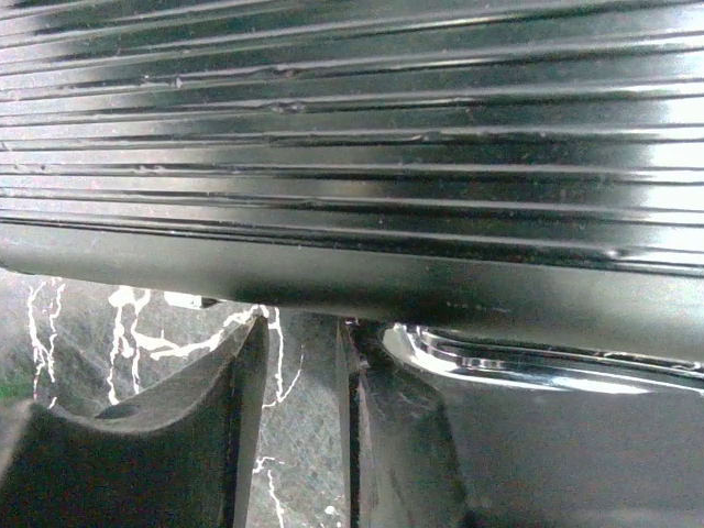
Which is nearer in depth, the surface at (498, 153) or the surface at (537, 385)? Reply in plain English.
Answer:
That would be the surface at (498, 153).
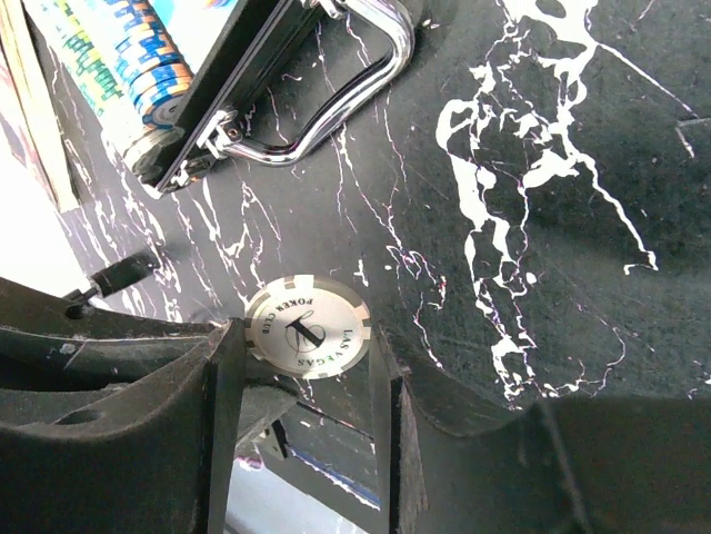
Which is nearer in depth, the surface at (62, 251) or the surface at (353, 486)? Reply in plain English.
Answer:
That would be the surface at (353, 486).
